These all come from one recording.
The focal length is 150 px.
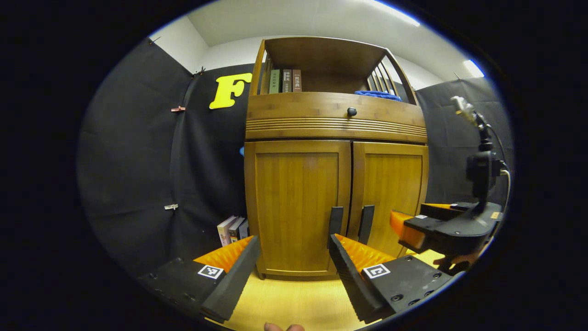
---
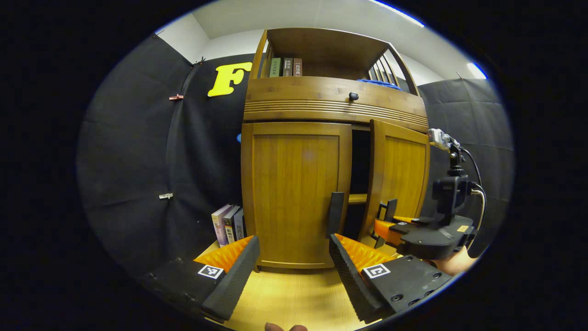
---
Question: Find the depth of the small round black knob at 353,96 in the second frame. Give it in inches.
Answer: Approximately 11.6 inches.

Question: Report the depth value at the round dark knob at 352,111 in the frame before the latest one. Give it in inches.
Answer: Roughly 12.3 inches from the viewpoint.

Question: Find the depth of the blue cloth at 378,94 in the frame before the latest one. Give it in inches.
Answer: Maybe 15.8 inches.

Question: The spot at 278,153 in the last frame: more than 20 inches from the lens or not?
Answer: No

